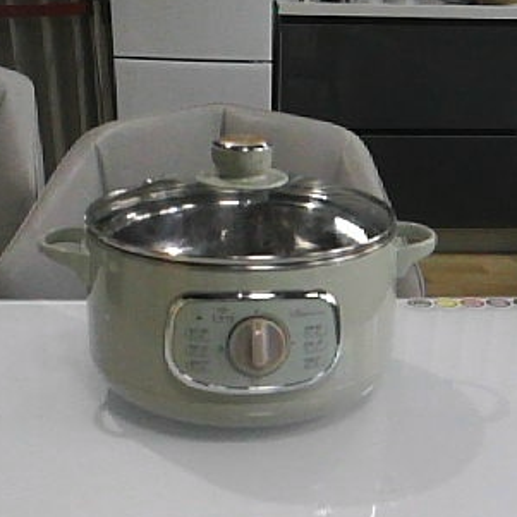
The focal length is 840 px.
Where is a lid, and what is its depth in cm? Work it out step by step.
Position in the image: (261, 218)
Opposite edges: (90, 210), (394, 225)
Size in the image = sqrt((394 - 90)^2 + (225 - 210)^2) = 304 px
True size: about 23.5 cm
Distance = focal length * true size / size in the image = 840 * 23.5 / 304 = 64.9 cm
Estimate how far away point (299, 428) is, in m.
0.646
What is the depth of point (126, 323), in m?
0.597
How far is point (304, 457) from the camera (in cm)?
60.7
